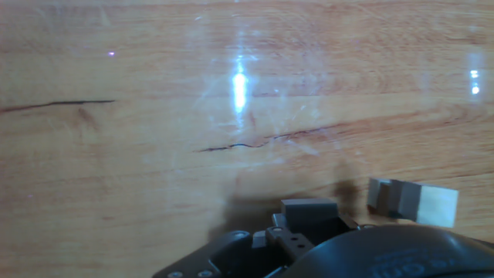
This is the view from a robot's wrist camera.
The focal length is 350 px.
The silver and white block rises 11.8 cm from the tabletop.
